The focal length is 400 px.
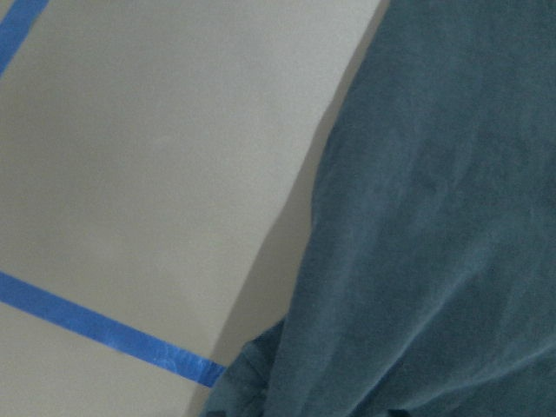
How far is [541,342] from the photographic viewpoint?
0.184 m

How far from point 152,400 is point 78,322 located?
0.043 m

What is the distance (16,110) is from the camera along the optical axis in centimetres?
15.3

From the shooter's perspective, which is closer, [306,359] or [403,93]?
[306,359]

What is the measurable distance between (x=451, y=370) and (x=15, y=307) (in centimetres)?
17.8

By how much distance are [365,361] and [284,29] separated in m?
0.146

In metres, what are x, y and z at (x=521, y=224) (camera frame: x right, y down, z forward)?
(0.117, 0.007, 0.193)

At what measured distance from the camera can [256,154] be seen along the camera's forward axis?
174 mm

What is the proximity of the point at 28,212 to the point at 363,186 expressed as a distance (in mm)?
134

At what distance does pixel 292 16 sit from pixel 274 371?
151 mm

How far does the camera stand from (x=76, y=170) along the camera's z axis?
158 millimetres

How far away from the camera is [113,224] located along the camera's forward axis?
160 mm

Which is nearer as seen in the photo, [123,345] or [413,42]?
[123,345]

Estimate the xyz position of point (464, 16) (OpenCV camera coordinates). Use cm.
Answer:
(9.0, -9.4, 19.4)

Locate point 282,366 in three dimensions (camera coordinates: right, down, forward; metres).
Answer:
(0.002, 0.062, 0.160)

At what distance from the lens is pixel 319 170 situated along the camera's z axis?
0.178 meters

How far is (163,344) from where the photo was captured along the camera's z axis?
16.4 cm

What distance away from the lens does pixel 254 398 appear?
16.2 cm

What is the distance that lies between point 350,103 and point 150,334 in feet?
0.426

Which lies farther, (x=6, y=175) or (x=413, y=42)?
(x=413, y=42)

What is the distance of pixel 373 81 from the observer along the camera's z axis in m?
0.183
